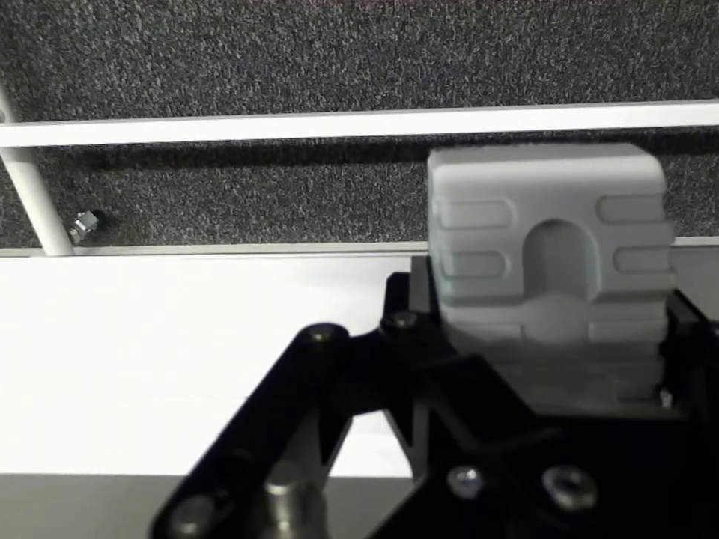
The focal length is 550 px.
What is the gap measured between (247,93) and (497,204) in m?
0.778

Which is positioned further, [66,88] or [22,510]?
[66,88]

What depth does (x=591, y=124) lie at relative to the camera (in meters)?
0.582

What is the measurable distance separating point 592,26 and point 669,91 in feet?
0.494

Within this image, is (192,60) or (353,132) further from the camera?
(192,60)

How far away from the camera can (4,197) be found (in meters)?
0.991

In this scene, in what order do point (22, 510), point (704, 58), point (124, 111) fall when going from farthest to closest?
point (124, 111) → point (704, 58) → point (22, 510)

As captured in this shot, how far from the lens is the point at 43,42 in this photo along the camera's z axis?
0.833 metres

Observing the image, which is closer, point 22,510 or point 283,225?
point 22,510

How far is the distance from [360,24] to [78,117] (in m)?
0.469

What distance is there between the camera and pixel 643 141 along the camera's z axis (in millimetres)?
795

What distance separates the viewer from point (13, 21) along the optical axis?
2.690 feet

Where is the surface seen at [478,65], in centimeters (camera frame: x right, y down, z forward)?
(17.0, -29.1, 76.9)

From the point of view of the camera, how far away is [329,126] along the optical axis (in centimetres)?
63.4

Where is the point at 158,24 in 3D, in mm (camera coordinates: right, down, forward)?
(-282, -347, 803)

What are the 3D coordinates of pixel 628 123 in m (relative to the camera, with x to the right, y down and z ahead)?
(0.294, -0.160, 0.575)

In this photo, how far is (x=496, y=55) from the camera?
758 mm

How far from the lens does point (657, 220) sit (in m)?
0.128

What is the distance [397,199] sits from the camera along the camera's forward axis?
2.961 feet

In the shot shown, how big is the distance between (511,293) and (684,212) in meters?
0.877

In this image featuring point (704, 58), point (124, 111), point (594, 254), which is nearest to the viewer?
point (594, 254)

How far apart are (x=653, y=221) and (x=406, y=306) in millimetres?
65

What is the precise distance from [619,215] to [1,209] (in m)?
1.111
